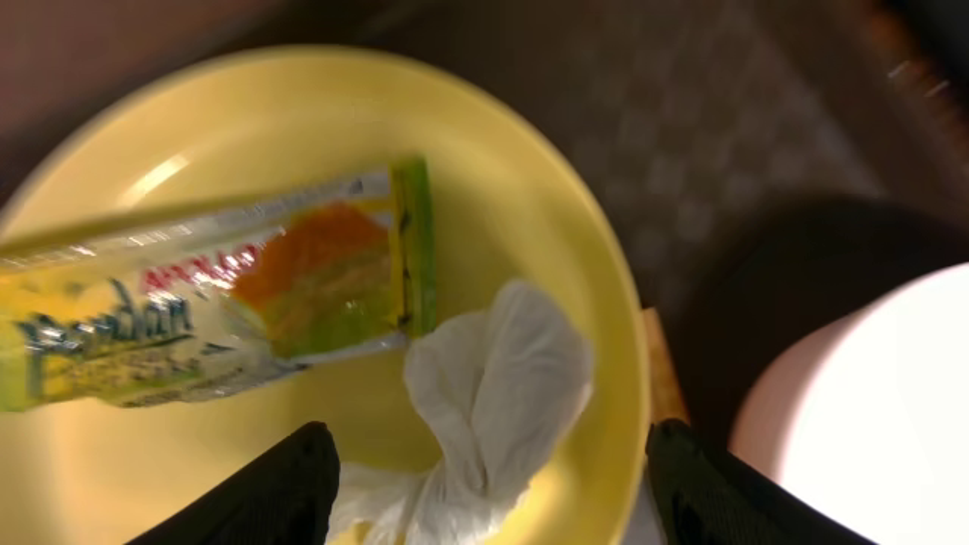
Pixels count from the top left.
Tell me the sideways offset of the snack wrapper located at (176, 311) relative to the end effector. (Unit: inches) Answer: left: 3.5 inches
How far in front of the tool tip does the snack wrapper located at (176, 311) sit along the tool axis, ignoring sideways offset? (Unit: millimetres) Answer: 51 millimetres
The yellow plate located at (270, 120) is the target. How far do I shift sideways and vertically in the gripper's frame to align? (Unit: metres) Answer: left: 0.067 metres / up: 0.048 metres
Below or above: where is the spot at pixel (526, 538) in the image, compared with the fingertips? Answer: below
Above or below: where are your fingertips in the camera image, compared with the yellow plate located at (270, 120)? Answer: below
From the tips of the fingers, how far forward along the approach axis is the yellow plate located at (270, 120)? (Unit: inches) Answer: 3.4 inches
